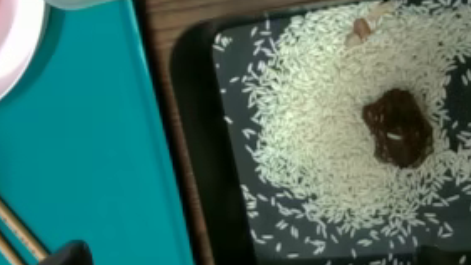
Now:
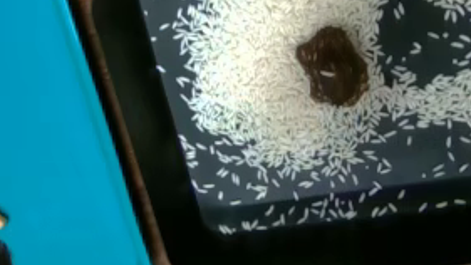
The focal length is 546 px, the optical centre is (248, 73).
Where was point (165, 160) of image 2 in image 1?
[226, 208]
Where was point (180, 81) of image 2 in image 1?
[246, 132]
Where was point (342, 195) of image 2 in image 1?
[401, 256]
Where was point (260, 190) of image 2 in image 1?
[318, 245]
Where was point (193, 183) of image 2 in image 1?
[252, 233]
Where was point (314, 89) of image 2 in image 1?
[378, 149]
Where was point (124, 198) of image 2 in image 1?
[184, 243]
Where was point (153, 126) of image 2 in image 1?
[216, 175]
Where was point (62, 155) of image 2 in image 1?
[127, 195]
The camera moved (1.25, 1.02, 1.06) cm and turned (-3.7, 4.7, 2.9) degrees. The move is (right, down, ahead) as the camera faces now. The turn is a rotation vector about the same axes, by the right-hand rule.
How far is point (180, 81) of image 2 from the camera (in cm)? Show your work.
Same point in image 1: (246, 132)
Lens distortion: small
Corrected for the turn = (246, 132) rotated by (3.7, -4.7, -2.9) degrees = (203, 98)
Shift in x = 203 - 180 = 23 px
Pixels from centre = 203 - 248 = -45 px
Depth = (focal length * move right - pixels from centre * move ahead) / shift = (546 * 1.25 - (-45) * 1.06) / 23 = (682.5 - (-47.7)) / 23 = 730.2 / 23 = 31.7 cm
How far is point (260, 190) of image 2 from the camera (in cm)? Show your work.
Same point in image 1: (318, 245)
Lens distortion: small
Corrected for the turn = (318, 245) rotated by (3.7, -4.7, -2.9) degrees = (280, 203)
Shift in x = 280 - 260 = 20 px
Pixels from centre = 280 - 248 = 32 px
Depth = (focal length * move right - pixels from centre * move ahead) / shift = (546 * 1.25 - 32 * 1.06) / 20 = (682.5 - 33.92) / 20 = 648.58 / 20 = 32.4 cm
